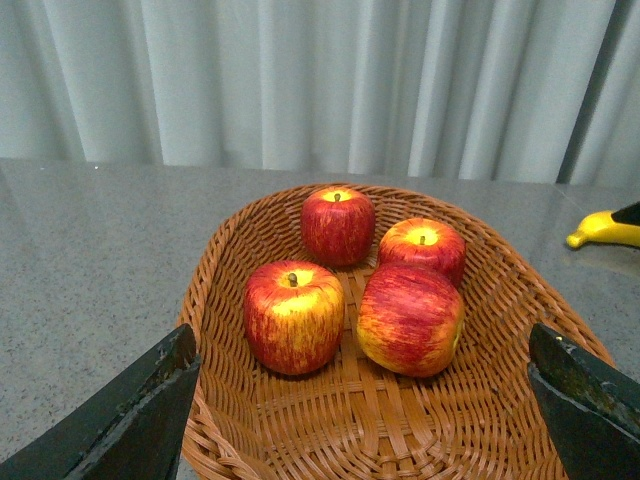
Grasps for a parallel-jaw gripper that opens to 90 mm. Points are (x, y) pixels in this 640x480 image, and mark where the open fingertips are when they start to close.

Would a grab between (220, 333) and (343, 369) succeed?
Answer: No

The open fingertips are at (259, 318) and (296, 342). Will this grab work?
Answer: No

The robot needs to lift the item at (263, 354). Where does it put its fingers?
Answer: [[237, 308], [354, 334]]

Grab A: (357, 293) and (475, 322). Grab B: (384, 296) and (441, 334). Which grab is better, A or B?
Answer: A

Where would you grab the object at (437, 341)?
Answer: [[353, 300], [475, 332]]

